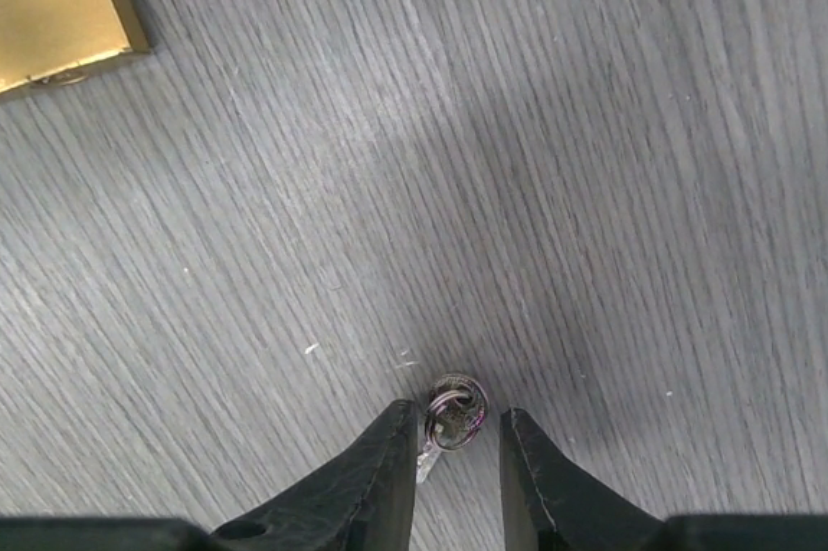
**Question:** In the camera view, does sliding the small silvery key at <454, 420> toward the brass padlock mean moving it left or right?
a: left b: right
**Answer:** a

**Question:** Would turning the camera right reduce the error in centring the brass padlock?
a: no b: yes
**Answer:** a

